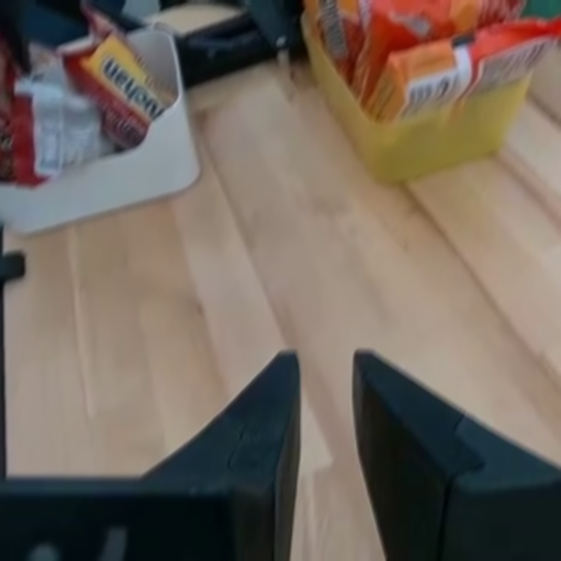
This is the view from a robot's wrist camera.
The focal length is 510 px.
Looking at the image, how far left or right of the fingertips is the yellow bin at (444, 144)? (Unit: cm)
Right 10.9cm
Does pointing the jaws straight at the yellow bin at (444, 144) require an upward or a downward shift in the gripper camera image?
Up
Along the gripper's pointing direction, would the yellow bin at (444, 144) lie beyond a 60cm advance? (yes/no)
No
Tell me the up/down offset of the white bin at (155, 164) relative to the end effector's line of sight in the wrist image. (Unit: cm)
Up 0.2cm
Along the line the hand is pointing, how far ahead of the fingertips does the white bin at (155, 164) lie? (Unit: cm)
Approx. 31.9cm
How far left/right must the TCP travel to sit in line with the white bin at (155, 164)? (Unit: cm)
Left 11.5cm
